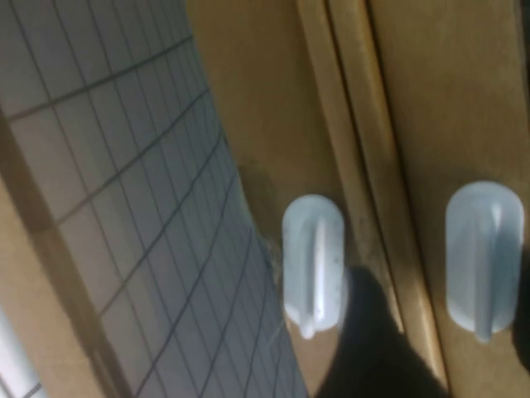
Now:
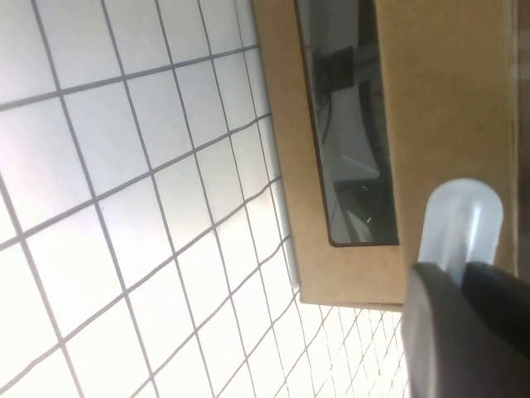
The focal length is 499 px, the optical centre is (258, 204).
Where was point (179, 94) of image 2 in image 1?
out of view
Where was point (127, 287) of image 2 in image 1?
out of view
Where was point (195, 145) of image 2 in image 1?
out of view
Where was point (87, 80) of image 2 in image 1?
out of view
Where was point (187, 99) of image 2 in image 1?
out of view
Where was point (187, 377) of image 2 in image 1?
out of view
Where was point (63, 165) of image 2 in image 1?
out of view
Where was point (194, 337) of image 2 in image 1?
out of view
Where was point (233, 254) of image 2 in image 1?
out of view
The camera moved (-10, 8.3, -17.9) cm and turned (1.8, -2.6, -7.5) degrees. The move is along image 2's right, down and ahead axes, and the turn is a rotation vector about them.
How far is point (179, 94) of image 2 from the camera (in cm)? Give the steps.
Match in image 1: out of view, so can't triangulate
Estimated depth ≈ 29.4 cm
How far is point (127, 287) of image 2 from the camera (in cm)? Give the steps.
Match in image 1: out of view, so can't triangulate
Estimated depth ≈ 25.1 cm
